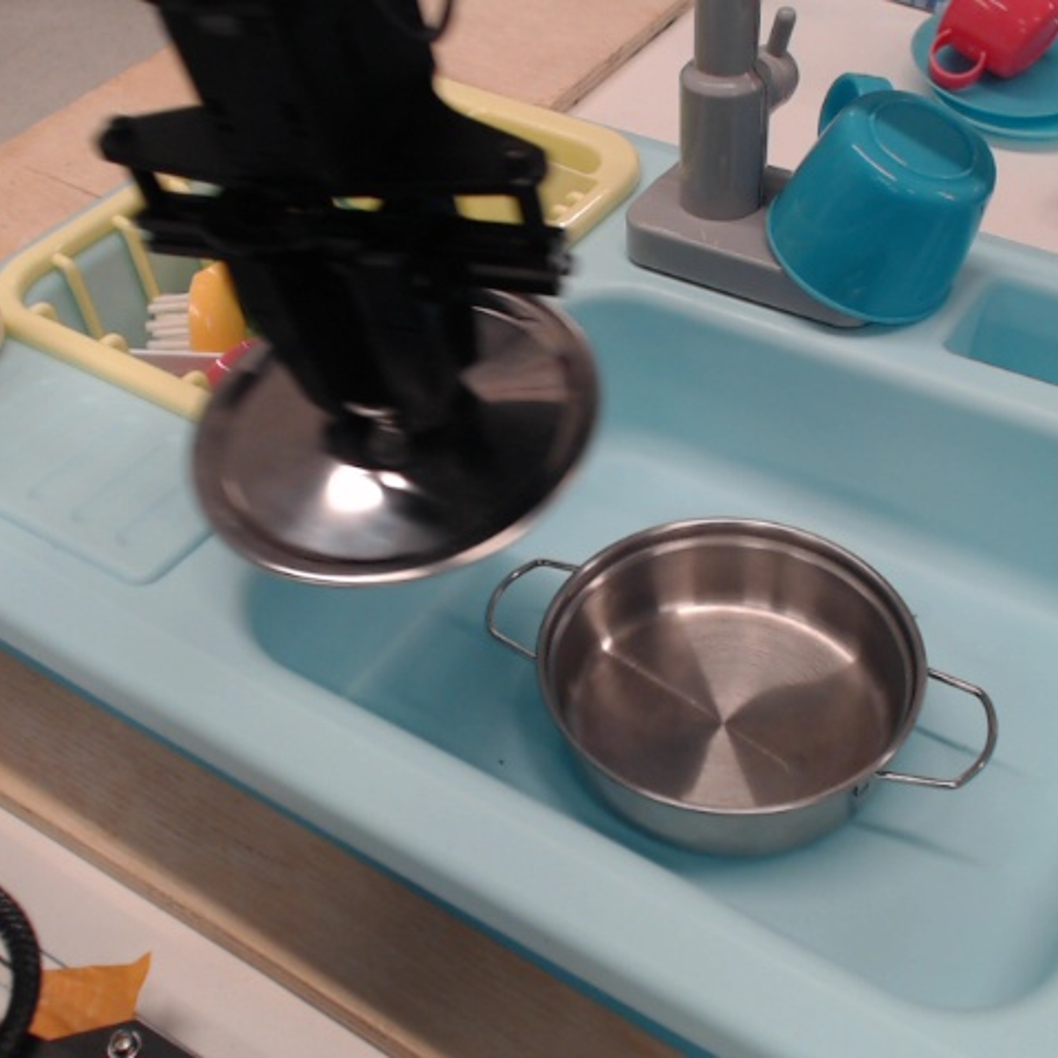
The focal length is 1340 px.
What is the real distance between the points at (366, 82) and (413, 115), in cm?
1.5
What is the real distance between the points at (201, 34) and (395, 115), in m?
0.04
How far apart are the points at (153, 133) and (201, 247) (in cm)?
2.6
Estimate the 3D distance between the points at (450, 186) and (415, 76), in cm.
3.7
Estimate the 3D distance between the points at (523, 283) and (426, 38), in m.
0.06
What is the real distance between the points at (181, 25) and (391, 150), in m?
0.04
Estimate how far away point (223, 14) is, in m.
0.24
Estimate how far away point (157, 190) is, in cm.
29.4
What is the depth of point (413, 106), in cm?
27.6
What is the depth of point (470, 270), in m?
0.28
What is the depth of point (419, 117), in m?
0.27
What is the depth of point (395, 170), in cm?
26.1
